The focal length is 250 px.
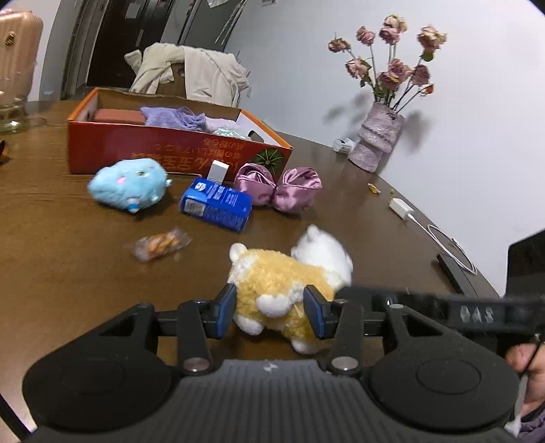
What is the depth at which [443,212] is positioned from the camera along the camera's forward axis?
665 millimetres

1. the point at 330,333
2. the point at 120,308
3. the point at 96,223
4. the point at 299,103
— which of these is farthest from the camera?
the point at 299,103

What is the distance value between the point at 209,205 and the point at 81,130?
0.183 meters

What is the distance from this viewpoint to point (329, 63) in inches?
42.21

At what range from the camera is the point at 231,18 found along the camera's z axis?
2.145 meters

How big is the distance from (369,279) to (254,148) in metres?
0.238

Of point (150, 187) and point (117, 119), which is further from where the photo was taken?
point (117, 119)

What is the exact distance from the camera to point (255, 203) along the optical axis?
32.8 cm

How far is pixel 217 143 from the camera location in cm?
31.9

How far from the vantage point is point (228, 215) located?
0.268 meters

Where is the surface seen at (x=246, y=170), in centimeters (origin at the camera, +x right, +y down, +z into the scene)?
(-3.5, -7.7, 33.6)

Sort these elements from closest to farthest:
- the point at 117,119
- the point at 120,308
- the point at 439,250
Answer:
the point at 120,308 → the point at 117,119 → the point at 439,250

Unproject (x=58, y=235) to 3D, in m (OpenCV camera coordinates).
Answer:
(-0.195, 0.007, 0.173)

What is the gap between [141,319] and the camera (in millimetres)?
81

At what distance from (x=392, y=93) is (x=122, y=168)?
0.781 meters

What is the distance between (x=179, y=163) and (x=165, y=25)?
457.8 cm

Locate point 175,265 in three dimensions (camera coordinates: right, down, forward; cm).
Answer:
(-8.5, 3.3, 21.2)

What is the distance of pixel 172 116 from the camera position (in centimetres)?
39.7

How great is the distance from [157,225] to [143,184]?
44 mm

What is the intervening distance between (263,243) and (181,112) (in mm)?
309

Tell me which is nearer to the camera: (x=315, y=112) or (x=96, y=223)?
(x=96, y=223)

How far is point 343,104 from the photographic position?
101.7cm

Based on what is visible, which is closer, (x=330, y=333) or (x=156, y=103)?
(x=330, y=333)
